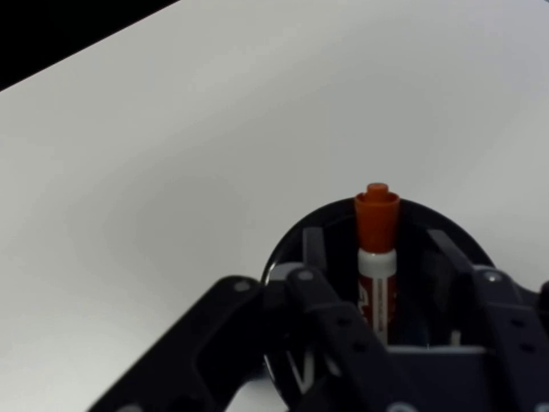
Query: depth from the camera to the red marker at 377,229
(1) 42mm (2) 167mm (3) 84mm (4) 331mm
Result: (2)
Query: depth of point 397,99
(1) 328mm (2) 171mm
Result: (1)
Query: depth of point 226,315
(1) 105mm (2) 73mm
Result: (1)
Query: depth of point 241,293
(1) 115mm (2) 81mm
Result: (1)
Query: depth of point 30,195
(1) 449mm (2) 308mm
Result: (2)
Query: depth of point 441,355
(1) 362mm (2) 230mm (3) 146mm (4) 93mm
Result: (4)
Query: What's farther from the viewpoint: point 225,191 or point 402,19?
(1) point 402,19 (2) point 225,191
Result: (1)
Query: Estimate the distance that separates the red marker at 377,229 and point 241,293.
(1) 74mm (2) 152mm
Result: (1)
